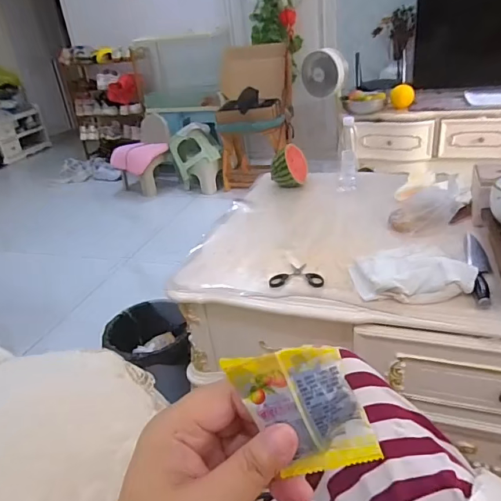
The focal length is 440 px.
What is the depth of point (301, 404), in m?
0.22
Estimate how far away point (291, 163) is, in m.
1.45
